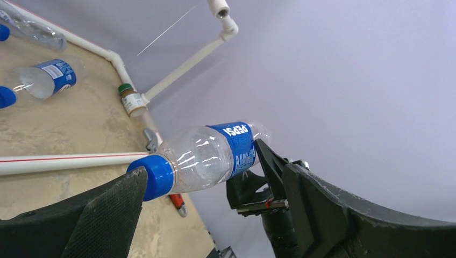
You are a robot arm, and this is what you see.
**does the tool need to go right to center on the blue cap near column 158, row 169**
No.

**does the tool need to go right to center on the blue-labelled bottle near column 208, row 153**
No.

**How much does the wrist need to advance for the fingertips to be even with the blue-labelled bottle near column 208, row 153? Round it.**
Roughly 4 cm.

